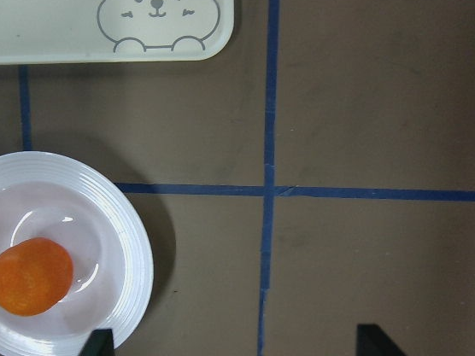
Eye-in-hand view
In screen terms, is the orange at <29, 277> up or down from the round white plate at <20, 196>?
down
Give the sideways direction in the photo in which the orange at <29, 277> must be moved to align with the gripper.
right
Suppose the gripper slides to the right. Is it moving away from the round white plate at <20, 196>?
yes
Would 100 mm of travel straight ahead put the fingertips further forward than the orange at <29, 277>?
no
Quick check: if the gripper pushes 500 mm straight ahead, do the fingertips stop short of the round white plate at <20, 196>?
no
